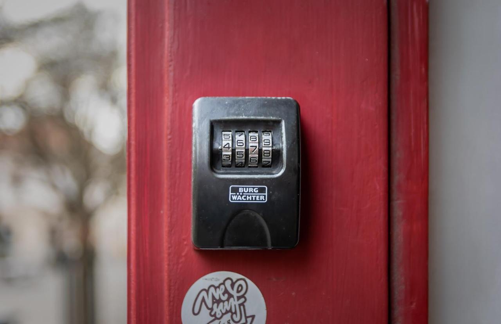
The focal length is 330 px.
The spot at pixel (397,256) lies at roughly 30.2 centimeters from the camera.
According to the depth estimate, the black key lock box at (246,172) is 26.1 centimeters from the camera.
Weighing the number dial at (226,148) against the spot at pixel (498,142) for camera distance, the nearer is the number dial at (226,148).
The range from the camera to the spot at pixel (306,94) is 28.8 centimeters.
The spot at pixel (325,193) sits 28.9 centimeters from the camera.
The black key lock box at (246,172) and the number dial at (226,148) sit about 2.4 centimeters from each other.
